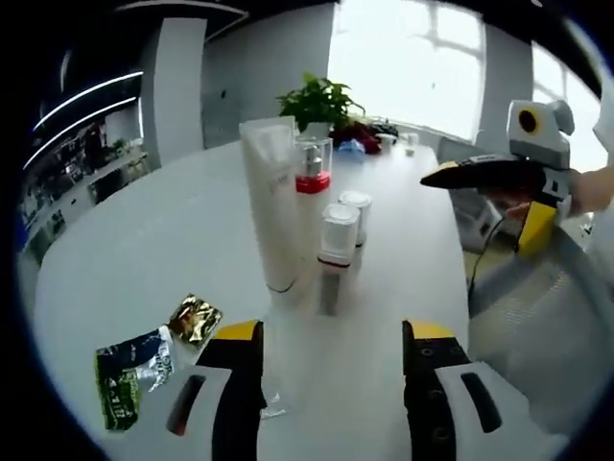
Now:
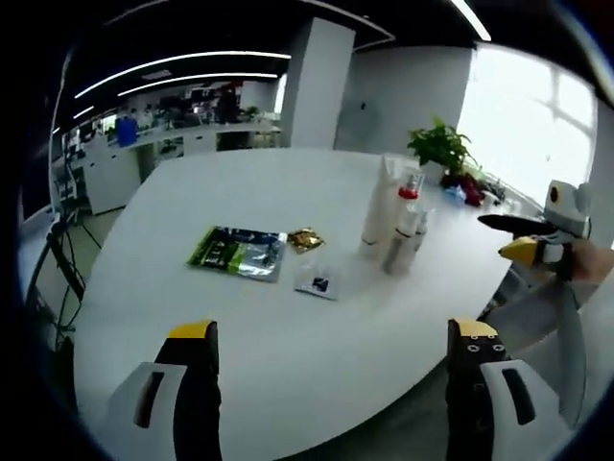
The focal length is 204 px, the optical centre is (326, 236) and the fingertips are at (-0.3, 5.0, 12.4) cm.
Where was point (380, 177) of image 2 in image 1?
[250, 174]
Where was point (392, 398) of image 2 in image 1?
out of view
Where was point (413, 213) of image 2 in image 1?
[342, 224]
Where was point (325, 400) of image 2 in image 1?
out of view
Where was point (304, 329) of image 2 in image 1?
out of view
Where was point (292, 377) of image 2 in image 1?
out of view
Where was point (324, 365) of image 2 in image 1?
out of view
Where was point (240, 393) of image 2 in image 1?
out of view
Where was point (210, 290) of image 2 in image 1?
out of view
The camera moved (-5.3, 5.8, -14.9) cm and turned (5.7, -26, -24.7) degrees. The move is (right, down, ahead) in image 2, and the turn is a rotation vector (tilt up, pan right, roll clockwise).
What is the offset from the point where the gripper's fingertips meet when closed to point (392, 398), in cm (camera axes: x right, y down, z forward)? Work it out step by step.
Same point in image 1: out of view, so can't triangulate
Depth ≈ 16.1 cm
Right of the camera ≈ 7.3 cm
Down from the camera ≈ 17.6 cm
From the fingertips = (right, down, depth) − fingertips = (7.3, 17.6, 16.1) − (-0.3, 5.0, 12.4) = (7.6, 12.6, 3.7) cm
Is that point where the fingertips would close? no
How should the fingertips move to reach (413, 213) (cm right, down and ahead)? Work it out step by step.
Same point in image 1: (342, 224)
Lens distortion: small
Corrected for the turn = (342, 224) rotated by (-5.7, 26, 24.7) degrees = (443, 275)
Shift in y = 275 − 213 = 62 px
Pixels from centre = 275 − 236 = 39 px
Depth = (focal length × move down − pixels from centre × move ahead) ÷ shift = (204 × 5.8 − 39 × (-14.9)) ÷ 62 = (1183.2 − (-581.1)) ÷ 62 = 1764.3 ÷ 62 = 28.5 cm
Right of the camera ≈ 12.9 cm
Down from the camera ≈ -3.4 cm
From the fingertips = (right, down, depth) − fingertips = (12.9, -3.4, 28.5) − (-0.3, 5.0, 12.4) = (13.2, -8.4, 16.1) cm
Is that point where the fingertips would close? no
